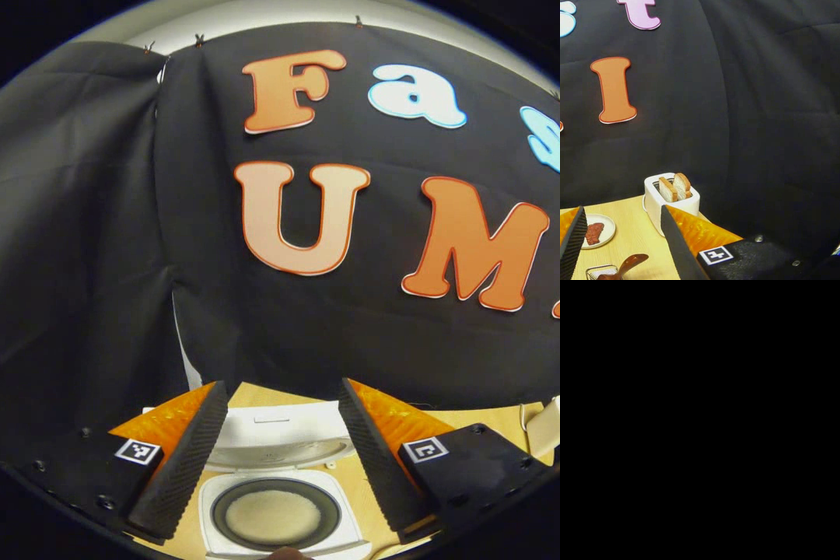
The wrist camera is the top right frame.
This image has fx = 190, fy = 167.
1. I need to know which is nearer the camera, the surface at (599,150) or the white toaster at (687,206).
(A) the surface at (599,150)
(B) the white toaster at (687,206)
B
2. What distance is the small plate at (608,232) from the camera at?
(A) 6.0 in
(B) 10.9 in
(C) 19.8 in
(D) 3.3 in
C
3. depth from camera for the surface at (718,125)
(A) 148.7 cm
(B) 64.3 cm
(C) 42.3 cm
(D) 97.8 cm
D
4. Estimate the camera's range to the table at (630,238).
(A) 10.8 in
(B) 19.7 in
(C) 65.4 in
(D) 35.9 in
B
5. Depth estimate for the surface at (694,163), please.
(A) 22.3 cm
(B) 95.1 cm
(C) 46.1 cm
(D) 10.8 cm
B
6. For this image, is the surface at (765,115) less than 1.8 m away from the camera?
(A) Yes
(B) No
A
